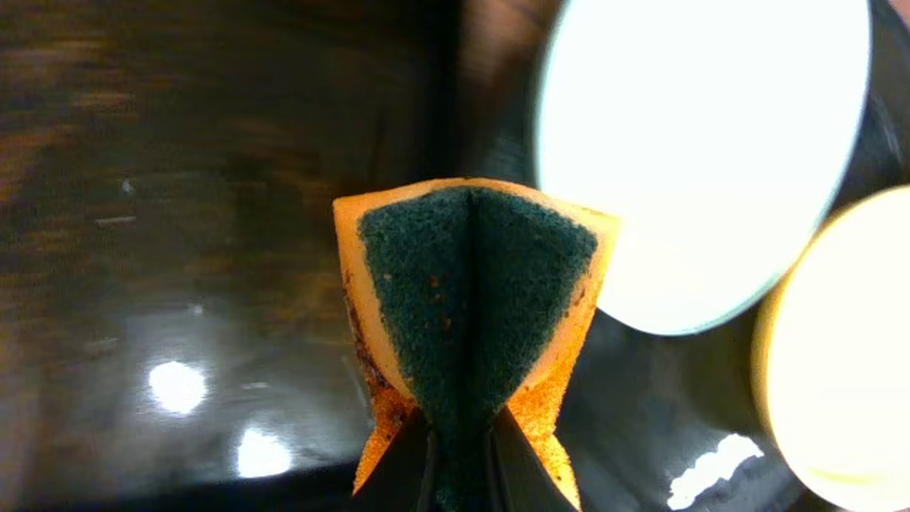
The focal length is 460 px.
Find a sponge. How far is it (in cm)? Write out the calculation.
Pixel: (475, 258)
Opposite edges: (358, 348), (582, 341)
Apparent size = sqrt((582 - 358)^2 + (348 - 341)^2) = 224 px
True size ≈ 4.4 cm
Depth = focal length * true size / apparent size = 460 * 4.4 / 224 = 9.0 cm
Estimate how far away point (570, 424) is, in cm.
23.1
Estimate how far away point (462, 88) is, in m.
0.182
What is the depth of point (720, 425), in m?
0.272
